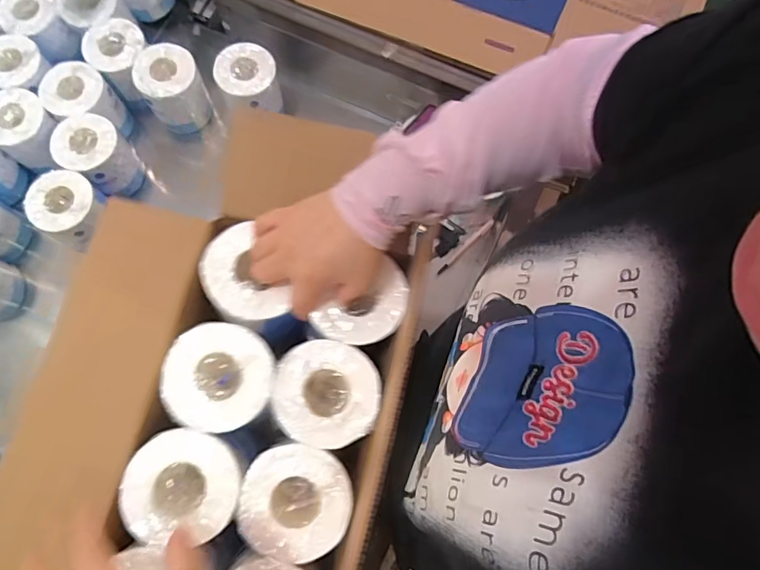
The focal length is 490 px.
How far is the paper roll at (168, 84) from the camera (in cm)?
81.2
